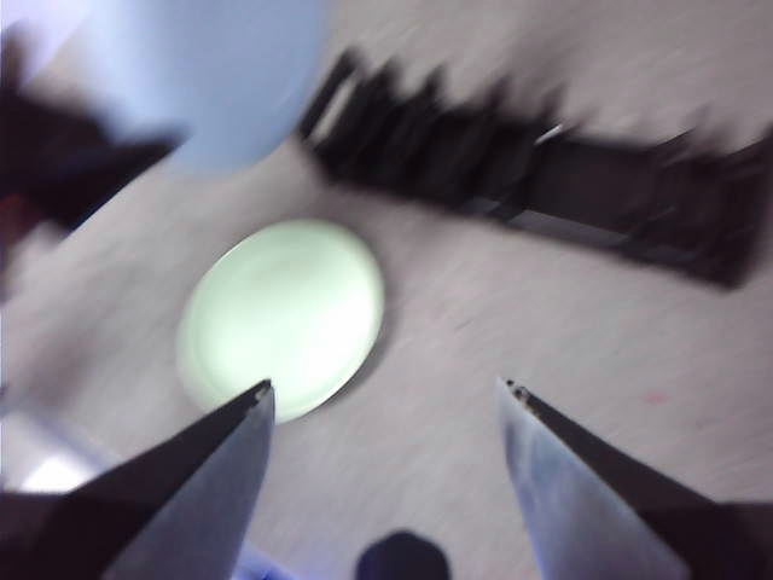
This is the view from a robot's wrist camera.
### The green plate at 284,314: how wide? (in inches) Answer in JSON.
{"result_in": 8.9}

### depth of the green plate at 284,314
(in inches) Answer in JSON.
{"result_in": 21.1}

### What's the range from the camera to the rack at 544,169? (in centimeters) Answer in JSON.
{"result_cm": 51.3}

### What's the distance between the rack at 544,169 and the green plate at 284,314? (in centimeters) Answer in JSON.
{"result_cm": 28.5}

